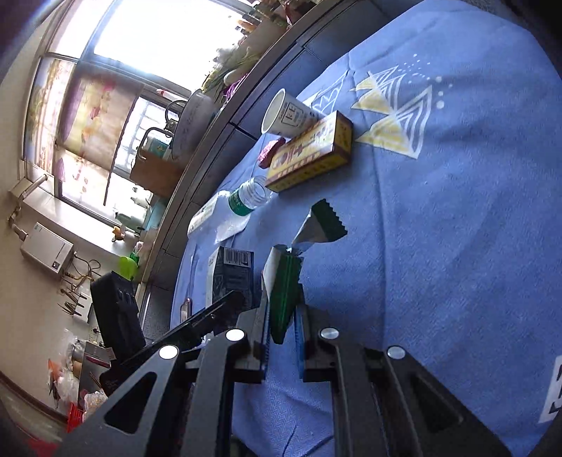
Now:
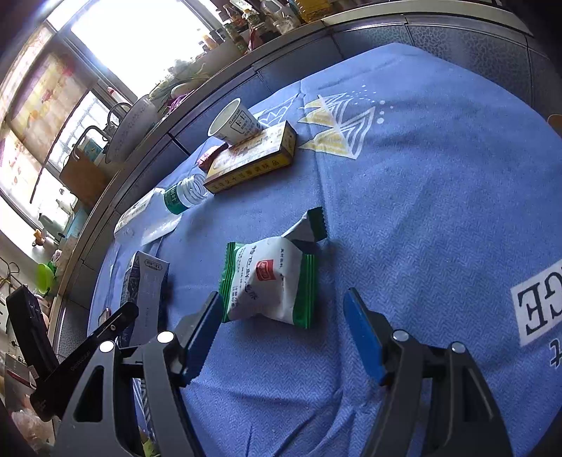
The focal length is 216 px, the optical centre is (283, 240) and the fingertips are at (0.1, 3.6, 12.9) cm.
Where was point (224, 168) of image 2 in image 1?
[282, 170]
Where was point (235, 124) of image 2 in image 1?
[285, 118]
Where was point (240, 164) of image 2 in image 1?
[296, 166]
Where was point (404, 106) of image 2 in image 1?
[465, 84]
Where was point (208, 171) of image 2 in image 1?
[268, 170]
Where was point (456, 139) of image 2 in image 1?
[530, 134]
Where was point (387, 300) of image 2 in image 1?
[430, 343]
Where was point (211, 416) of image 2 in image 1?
[266, 411]
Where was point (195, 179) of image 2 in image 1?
[257, 181]
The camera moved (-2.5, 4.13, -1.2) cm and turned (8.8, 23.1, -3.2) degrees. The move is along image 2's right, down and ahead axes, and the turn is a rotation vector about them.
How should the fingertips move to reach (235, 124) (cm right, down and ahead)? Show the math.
In image 1: (285, 118)
Lens distortion: too large to triangulate
Depth: about 26.0 cm
Right of the camera: about -6.6 cm
Down from the camera: about -16.0 cm
From the fingertips = (right, down, depth) - fingertips = (-6.6, -16.0, 26.0) - (0.1, 3.6, 12.9) = (-6.7, -19.6, 13.1) cm
Between the fingers? no
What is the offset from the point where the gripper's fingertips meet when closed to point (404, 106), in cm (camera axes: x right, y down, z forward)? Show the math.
In image 1: (465, 84)
Lens distortion: too large to triangulate
Depth: about 16.6 cm
Right of the camera: about 12.6 cm
Down from the camera: about -13.9 cm
From the fingertips = (right, down, depth) - fingertips = (12.6, -13.9, 16.6) - (0.1, 3.6, 12.9) = (12.5, -17.5, 3.7) cm
Between the fingers? no
